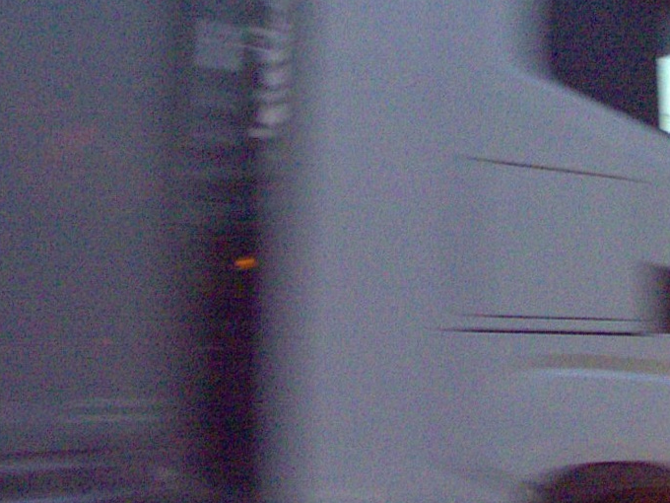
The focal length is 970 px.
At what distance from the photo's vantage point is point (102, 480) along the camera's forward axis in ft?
7.20

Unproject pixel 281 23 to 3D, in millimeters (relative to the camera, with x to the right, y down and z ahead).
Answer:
(-123, -522, 2432)

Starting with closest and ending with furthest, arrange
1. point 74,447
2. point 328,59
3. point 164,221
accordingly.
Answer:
1. point 74,447
2. point 164,221
3. point 328,59

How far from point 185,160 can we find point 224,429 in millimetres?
614

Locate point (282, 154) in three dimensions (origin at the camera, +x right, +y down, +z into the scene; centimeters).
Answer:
(-12, -23, 245)

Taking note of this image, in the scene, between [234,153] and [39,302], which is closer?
[39,302]

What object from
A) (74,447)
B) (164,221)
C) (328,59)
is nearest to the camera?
(74,447)

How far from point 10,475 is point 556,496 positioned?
60.6 inches

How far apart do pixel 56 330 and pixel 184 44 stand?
0.69 m

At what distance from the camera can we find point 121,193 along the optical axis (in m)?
2.27

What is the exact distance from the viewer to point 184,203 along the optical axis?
2.35 metres

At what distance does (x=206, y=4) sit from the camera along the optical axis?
237cm

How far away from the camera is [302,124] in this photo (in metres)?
2.48

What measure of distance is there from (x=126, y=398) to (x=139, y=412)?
0.04m

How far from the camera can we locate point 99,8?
2.28 metres

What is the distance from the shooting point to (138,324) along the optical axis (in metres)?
2.26

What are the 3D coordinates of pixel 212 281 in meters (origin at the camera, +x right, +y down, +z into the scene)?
(-0.28, 0.07, 2.29)

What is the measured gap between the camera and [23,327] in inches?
84.4

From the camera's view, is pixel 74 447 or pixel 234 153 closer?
pixel 74 447

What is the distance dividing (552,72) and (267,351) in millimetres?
1049

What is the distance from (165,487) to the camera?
2.26m

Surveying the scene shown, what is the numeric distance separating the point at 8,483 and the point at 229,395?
0.53 meters

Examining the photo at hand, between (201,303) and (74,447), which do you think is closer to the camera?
(74,447)
